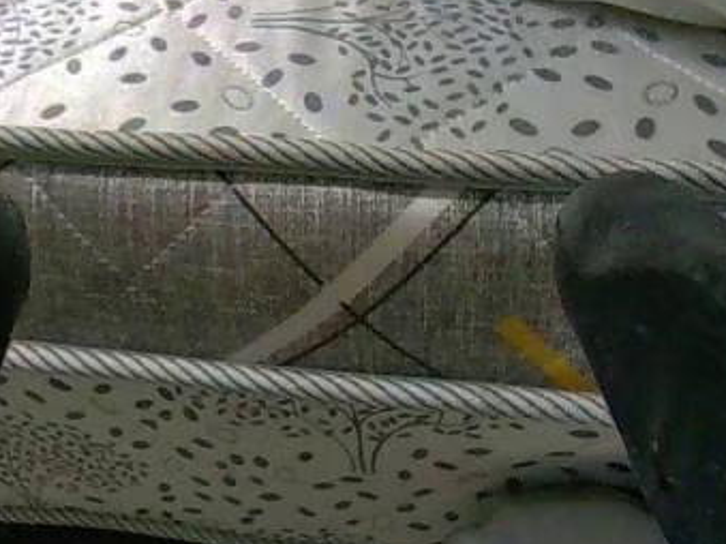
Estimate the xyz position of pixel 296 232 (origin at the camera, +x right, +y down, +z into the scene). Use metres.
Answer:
(-0.019, -0.011, 0.252)

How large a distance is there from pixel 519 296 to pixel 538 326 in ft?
0.04

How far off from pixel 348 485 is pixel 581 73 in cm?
16.5

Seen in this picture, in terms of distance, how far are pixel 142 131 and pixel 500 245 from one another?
0.357 ft

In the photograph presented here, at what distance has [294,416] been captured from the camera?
0.961 ft

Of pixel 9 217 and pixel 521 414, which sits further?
pixel 521 414

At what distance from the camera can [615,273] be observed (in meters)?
0.09

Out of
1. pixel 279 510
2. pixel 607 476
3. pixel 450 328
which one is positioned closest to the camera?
pixel 450 328

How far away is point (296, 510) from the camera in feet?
1.15

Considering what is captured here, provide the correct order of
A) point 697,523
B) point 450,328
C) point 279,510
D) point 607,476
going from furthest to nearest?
point 279,510
point 607,476
point 450,328
point 697,523

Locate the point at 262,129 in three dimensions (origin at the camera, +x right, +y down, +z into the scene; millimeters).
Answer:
(-30, -43, 258)

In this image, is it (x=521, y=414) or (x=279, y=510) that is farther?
(x=279, y=510)

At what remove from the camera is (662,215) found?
9.0 cm

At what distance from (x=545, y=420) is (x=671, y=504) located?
0.20 m

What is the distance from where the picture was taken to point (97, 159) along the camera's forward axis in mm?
253

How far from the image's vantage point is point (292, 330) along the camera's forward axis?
10.60 inches

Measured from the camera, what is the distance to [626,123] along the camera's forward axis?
0.26 meters

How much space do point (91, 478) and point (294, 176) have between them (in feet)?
0.55

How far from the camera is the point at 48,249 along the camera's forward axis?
26.1cm

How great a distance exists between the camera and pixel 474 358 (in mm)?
273

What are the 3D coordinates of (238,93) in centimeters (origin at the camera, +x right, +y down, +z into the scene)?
(-3.9, -5.6, 26.9)

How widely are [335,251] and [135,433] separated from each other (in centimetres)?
11.3

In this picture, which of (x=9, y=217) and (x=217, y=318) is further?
(x=217, y=318)
